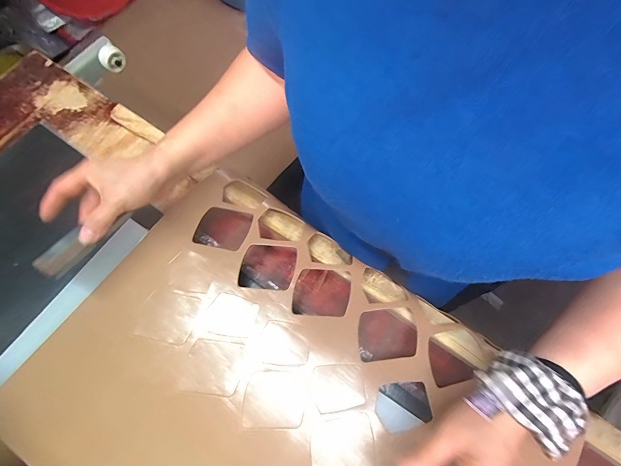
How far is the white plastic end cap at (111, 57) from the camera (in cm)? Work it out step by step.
Opposite edges: (101, 47), (123, 69)
Actual span ≈ 6.2 cm
Span in the image = √((123 - 101)² + (69 - 47)²) = 31 px
Focal length ≈ 330 px
Depth = focal length · actual span / span in the image = 330 · 6.2 / 31 = 66.0 cm
